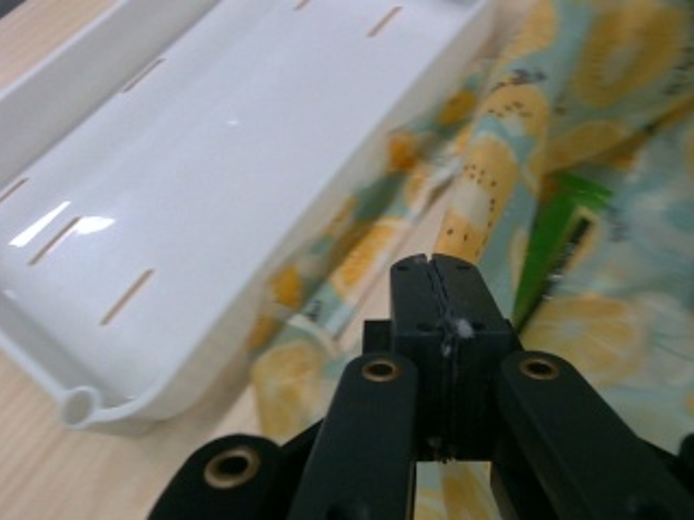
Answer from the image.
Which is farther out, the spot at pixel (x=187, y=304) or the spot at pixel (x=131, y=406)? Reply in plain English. The spot at pixel (x=187, y=304), I'd say.
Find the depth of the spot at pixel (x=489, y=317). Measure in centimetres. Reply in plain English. Maybe 8.4 cm.
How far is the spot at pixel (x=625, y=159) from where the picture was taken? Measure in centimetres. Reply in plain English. Maybe 21.6 cm.
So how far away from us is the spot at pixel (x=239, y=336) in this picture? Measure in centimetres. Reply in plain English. Maybe 20.9 cm.
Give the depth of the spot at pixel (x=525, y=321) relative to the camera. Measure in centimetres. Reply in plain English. Estimated at 19.9 cm.
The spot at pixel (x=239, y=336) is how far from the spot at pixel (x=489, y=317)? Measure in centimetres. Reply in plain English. I'd say 14.7 cm.
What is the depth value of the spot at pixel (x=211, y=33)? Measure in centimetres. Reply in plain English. About 33.6 cm.
